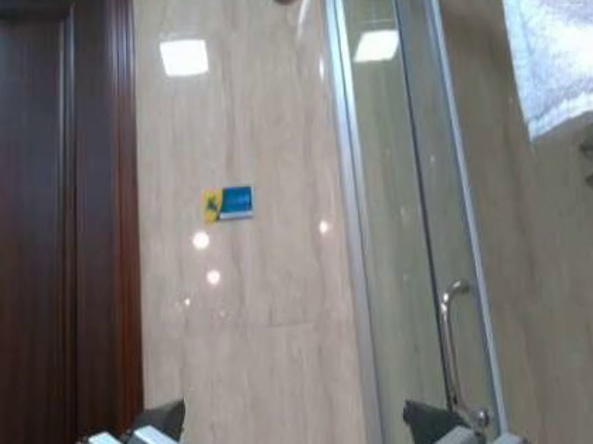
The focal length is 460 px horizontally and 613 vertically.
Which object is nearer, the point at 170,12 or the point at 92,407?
the point at 92,407

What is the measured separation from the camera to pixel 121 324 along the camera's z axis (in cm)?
101.3

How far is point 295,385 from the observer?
3.457 feet

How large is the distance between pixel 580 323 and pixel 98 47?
1410 millimetres

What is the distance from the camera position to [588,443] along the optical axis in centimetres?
115.0

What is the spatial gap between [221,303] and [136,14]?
622 mm

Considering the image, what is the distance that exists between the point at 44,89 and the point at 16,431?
2.217 ft

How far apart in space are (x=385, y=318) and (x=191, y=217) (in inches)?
19.44

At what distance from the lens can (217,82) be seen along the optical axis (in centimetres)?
121.0

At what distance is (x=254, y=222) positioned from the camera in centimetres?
113.7

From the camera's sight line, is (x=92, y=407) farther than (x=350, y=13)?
No

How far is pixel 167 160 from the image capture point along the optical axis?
114.1 cm

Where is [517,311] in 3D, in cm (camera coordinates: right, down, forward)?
(56.5, 17.4, 121.0)

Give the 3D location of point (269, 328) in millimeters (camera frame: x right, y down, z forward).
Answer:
(-65, 188, 1077)

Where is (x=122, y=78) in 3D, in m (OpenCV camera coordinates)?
(-0.442, -0.272, 1.166)

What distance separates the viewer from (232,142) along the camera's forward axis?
117.8cm

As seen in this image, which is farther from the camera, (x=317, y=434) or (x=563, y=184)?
(x=563, y=184)

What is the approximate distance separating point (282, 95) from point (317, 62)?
12.3 cm

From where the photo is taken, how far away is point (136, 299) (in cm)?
103.3

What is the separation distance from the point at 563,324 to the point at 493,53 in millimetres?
599

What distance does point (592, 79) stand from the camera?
461 millimetres
